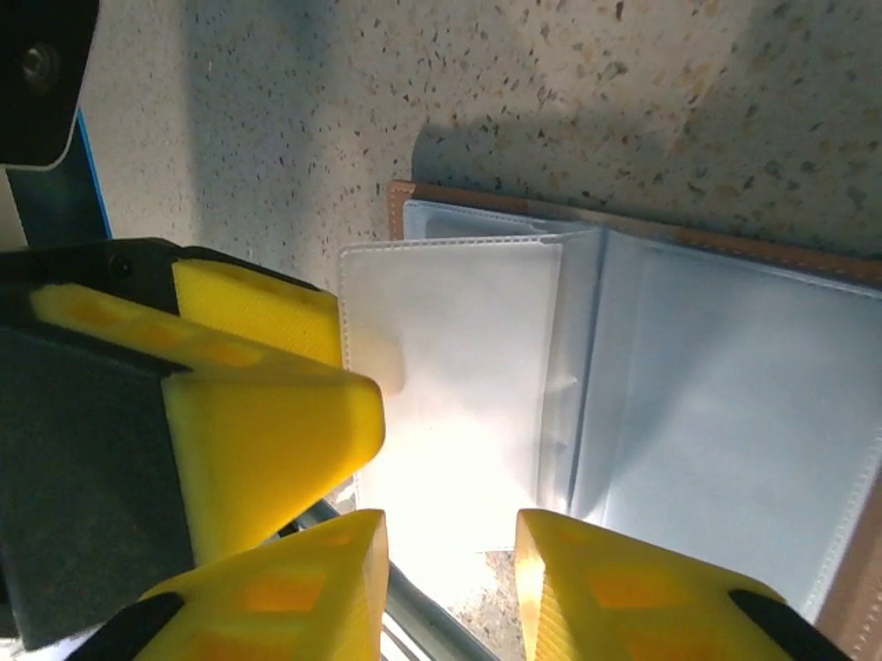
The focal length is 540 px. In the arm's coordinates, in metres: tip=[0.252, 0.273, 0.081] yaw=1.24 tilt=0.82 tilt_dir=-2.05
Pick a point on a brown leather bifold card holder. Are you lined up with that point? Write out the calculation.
Brown leather bifold card holder: at (689, 386)
Where the gripper would land if lowered vertically: (634, 415)
Error right in the picture ≈ 0.013 m
Error up in the picture ≈ 0.012 m
Picture right, in the arm's axes = (cos(yaw), sin(yaw)) = (cos(1.24), sin(1.24)) = (0.325, 0.946)
Picture up, in the arm's axes = (-sin(yaw), cos(yaw)) = (-0.946, 0.325)
Move = error right × picture right + error up × picture up = 0.013 × (0.325, 0.946) + 0.012 × (-0.946, 0.325) = (-0.007, 0.016) m
Goal = tip + move = (0.252, 0.273) + (-0.007, 0.016) = (0.245, 0.289) m
Distance to move = √((-0.007)² + 0.016²) = 0.017 m
Lined up (within 0.02 m)? 0.017 < 0.02, so yes
